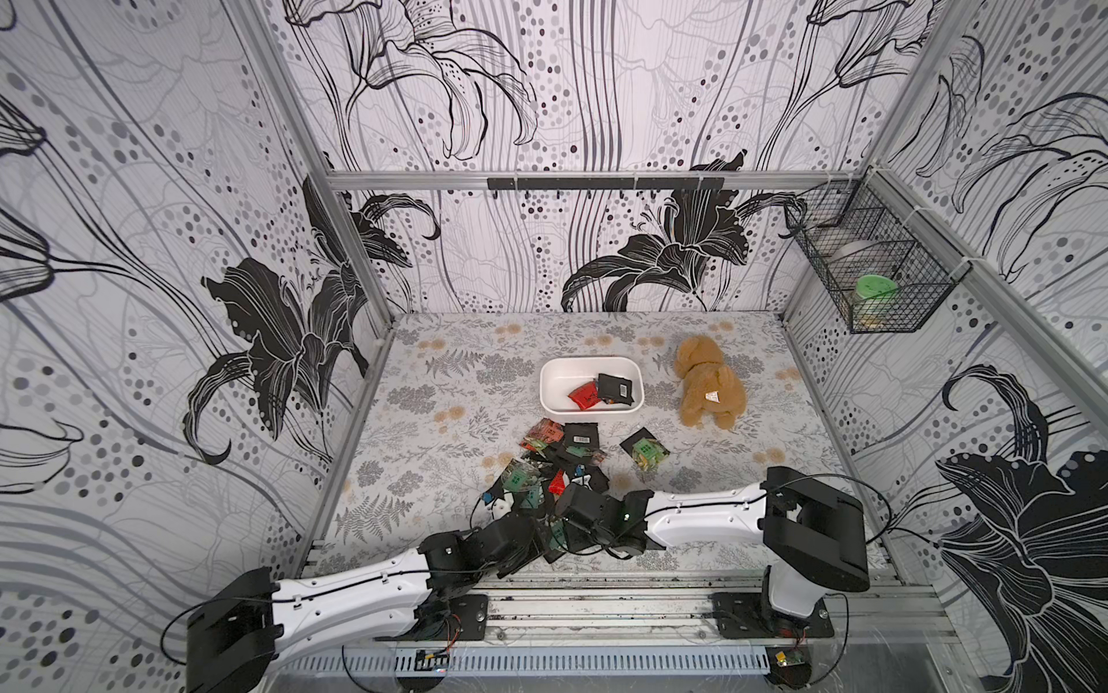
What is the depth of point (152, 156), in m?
0.559
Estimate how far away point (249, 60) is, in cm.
73.3
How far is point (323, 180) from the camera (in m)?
0.919
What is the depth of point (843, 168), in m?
0.939
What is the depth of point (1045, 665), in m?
0.594
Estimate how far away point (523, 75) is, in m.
0.798
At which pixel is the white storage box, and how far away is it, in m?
(558, 376), 1.073 m
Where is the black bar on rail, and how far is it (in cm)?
(688, 184), 93.2 cm
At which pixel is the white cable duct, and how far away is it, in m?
(291, 663), 0.719 m
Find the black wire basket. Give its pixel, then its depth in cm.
(885, 269), 91.3 cm
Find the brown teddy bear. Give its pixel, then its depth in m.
(708, 386), 0.919 m
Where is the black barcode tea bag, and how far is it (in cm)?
(581, 439), 95.1 cm
